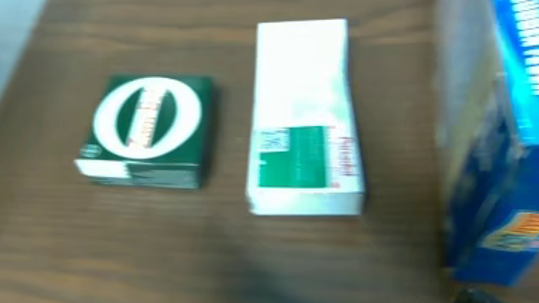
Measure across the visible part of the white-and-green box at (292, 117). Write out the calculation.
True size: about 4.9 cm
Opposite edges: (253, 117), (352, 117)
Apparent size = 352 - 253 = 99 px
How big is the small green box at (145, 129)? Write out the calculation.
True size: about 6.4 cm
Opposite edges: (91, 127), (208, 133)
Apparent size = sqrt((208 - 91)^2 + (133 - 127)^2) = 117 px
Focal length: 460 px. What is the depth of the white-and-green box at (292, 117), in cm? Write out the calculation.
Depth = focal length * true size / apparent size = 460 * 4.9 / 99 = 22.8 cm
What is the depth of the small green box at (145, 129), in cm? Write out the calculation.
Depth = focal length * true size / apparent size = 460 * 6.4 / 117 = 25.2 cm
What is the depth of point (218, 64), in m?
0.299
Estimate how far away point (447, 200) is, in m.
0.213
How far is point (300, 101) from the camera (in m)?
0.238
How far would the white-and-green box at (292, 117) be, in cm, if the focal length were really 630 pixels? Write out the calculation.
Depth = focal length * true size / apparent size = 630 * 4.9 / 99 = 31.2 cm
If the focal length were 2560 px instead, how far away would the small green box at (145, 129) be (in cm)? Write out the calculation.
Depth = focal length * true size / apparent size = 2560 * 6.4 / 117 = 140.0 cm
